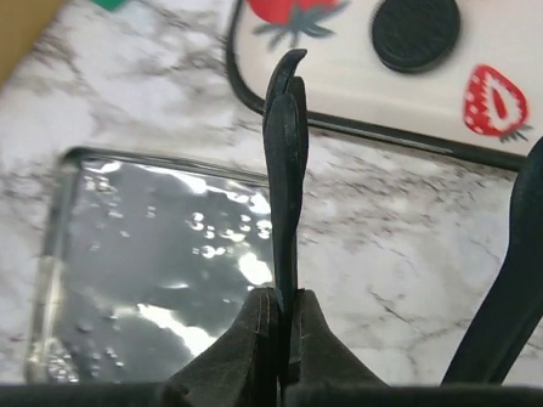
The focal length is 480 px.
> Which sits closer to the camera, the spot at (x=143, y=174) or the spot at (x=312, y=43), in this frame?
spot at (x=312, y=43)
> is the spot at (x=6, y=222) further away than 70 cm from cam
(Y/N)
N.
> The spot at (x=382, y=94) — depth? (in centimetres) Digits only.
26.2
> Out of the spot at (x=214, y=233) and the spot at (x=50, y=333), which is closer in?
spot at (x=214, y=233)
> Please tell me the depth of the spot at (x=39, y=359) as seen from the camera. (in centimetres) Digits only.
36.1
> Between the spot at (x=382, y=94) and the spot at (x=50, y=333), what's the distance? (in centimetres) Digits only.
29.0
